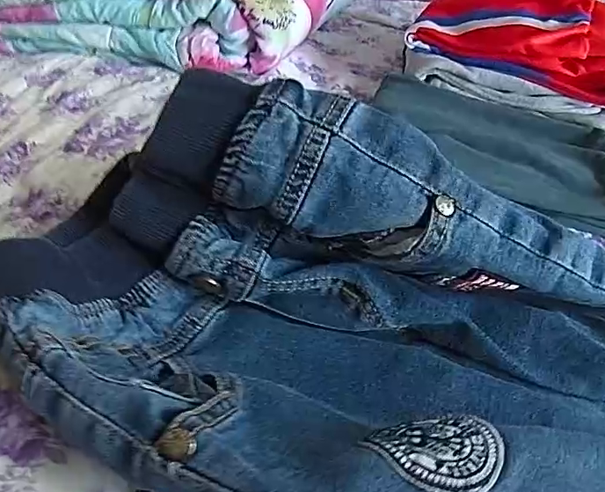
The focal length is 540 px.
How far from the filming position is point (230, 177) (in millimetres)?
233

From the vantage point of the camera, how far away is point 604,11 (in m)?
0.490

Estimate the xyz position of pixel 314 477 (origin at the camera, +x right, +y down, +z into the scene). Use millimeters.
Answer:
(2, 68, 151)

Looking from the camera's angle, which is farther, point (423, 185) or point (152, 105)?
point (152, 105)

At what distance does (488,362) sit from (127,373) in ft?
0.550

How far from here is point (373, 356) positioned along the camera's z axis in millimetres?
251

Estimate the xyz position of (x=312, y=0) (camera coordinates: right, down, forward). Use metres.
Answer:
(0.002, -0.276, 0.563)

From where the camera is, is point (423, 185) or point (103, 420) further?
point (423, 185)

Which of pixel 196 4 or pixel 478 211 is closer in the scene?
pixel 478 211

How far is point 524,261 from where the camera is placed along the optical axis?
0.235 meters

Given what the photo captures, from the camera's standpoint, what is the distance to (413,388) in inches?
9.40

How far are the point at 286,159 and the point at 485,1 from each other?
0.448 m

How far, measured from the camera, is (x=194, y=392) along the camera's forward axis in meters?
0.195

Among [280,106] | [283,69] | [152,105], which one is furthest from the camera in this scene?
[283,69]

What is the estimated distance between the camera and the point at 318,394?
235 millimetres

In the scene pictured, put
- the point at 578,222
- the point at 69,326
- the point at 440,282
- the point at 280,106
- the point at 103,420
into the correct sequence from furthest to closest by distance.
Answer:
1. the point at 578,222
2. the point at 440,282
3. the point at 280,106
4. the point at 69,326
5. the point at 103,420

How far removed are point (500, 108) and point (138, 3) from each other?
1.223 feet

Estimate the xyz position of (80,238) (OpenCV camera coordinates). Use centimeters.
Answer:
(-11.1, -0.8, 25.4)

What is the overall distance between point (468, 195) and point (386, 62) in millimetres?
468

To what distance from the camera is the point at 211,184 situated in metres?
0.243

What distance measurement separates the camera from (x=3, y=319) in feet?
0.581

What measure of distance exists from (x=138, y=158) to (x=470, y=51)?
374 mm

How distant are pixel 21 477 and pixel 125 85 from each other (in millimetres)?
379
